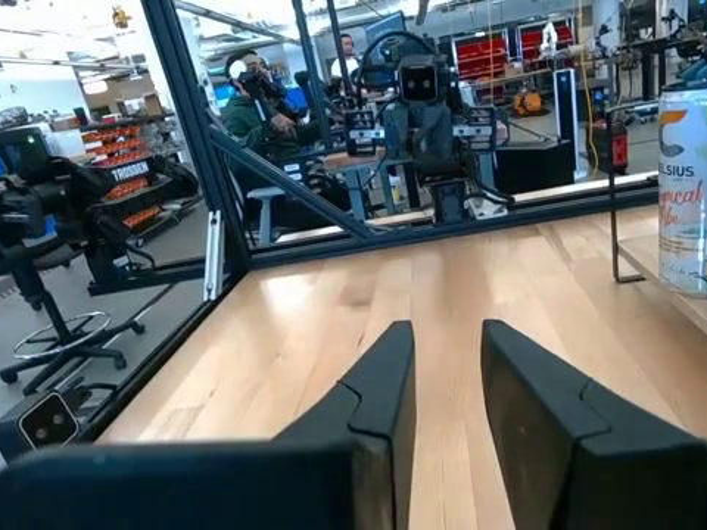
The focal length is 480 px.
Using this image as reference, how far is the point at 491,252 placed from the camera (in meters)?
0.622

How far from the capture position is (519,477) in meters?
0.079

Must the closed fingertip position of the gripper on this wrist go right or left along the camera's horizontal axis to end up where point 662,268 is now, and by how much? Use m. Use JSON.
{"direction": "right", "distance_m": 0.229}

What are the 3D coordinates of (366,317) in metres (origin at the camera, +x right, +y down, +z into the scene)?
(0.015, 0.057, 0.527)

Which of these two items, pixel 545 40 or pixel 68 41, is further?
pixel 68 41

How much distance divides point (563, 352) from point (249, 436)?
0.261 metres

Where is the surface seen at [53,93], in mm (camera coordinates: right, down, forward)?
(-2275, -1312, 3846)

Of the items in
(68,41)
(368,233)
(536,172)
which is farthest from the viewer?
(68,41)

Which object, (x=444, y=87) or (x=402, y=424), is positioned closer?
(x=402, y=424)

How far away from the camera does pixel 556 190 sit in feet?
2.448

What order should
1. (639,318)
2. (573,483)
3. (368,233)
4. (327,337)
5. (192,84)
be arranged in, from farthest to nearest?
(368,233) → (192,84) → (327,337) → (639,318) → (573,483)

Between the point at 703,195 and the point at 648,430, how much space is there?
0.336m

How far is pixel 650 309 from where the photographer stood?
1.331 feet

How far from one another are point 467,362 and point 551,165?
177.8cm

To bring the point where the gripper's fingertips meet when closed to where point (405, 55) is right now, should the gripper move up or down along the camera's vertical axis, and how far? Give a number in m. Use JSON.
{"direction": "up", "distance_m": 0.282}

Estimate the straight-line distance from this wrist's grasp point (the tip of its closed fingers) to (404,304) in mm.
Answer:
431

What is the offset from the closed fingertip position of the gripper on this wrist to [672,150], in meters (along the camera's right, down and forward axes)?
(0.211, -0.102, 0.218)

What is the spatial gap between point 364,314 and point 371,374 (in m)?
0.456

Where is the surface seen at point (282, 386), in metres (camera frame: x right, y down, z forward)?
(-0.063, 0.109, 0.437)

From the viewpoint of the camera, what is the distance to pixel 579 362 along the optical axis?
364 mm

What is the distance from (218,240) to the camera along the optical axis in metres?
0.717

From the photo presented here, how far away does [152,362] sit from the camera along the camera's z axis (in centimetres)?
54.4

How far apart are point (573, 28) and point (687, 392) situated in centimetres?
387.4

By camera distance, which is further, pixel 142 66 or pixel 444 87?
pixel 142 66

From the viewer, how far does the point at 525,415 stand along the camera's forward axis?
75mm

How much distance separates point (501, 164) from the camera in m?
1.926

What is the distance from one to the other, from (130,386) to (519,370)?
503 mm
